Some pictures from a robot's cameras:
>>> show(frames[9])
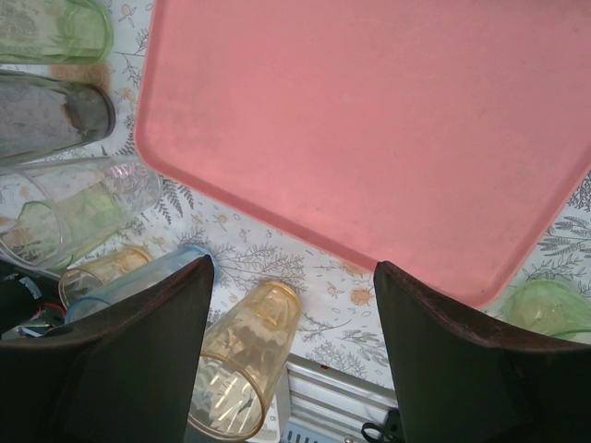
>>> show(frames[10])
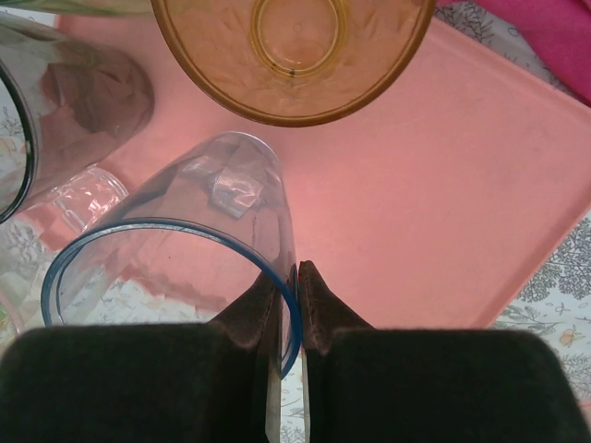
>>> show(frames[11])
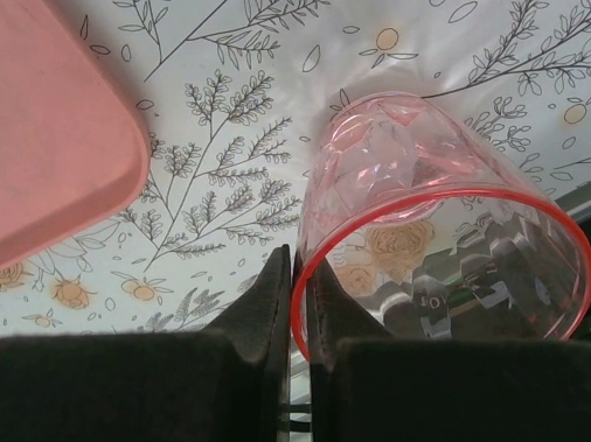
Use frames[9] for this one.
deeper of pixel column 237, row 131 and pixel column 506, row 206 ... Pixel column 237, row 131
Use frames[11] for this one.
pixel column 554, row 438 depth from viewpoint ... 3.1 centimetres
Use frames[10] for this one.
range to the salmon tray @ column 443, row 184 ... 26.9 centimetres
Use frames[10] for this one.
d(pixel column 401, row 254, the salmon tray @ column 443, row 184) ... 6.4 centimetres
